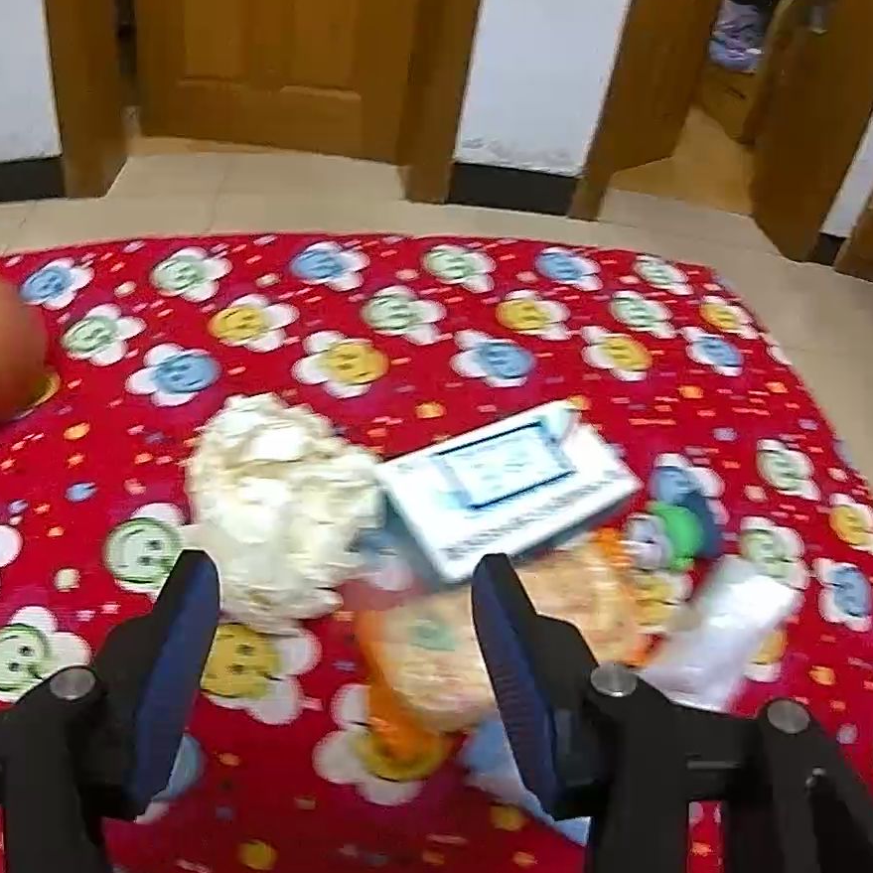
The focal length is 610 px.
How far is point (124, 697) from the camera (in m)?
0.073
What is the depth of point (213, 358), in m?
0.266
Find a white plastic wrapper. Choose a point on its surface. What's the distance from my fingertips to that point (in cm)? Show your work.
Where the fingertips would meet: pixel (351, 568), depth ≈ 13.1 cm
White plastic wrapper: pixel (279, 494), depth ≈ 17.8 cm
Forward = object depth - fingertip depth = 17.8 - 13.1 = 4.7 cm
Right of the fingertips ≈ -2.1 cm
Down from the fingertips ≈ -1.0 cm
Distance = √(forward² + right² + down²) = √(4.7² + (-2.1)² + (-1.0)²) = 5.2 cm
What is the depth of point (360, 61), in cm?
140.6
